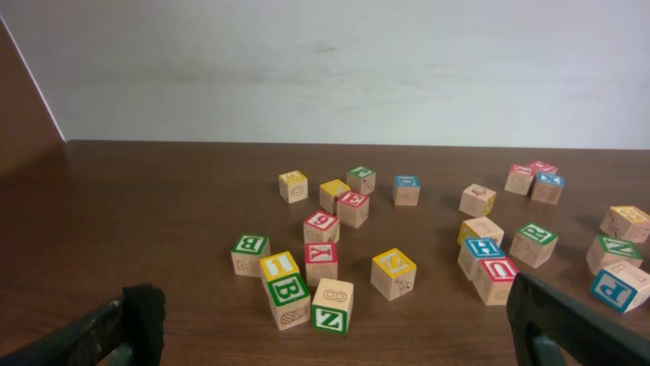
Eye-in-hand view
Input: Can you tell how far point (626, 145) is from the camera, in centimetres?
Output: 60.2
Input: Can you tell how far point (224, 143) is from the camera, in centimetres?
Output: 63.5
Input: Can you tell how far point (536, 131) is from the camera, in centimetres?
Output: 59.6
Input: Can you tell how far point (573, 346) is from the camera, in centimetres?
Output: 6.4
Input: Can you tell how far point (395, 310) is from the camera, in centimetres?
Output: 29.9
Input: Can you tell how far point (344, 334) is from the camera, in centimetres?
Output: 27.8
